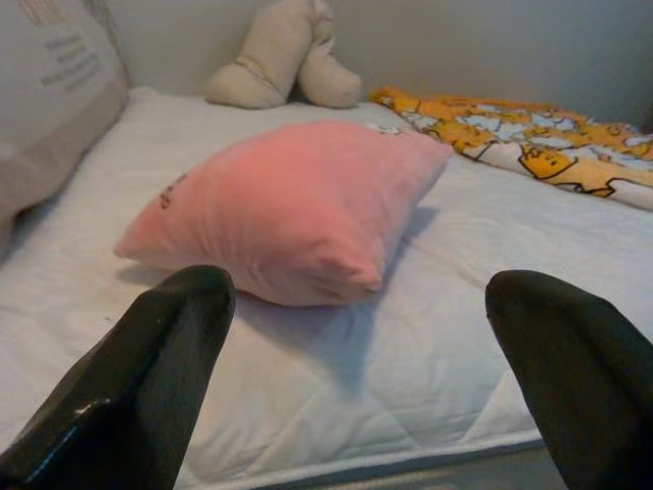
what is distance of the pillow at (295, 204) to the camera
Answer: Approximately 33.4 cm.
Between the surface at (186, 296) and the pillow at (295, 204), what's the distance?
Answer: Approximately 26.0 cm.
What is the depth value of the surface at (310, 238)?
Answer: Approximately 31.4 cm.
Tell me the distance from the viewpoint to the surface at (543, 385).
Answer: Approximately 8.1 cm.
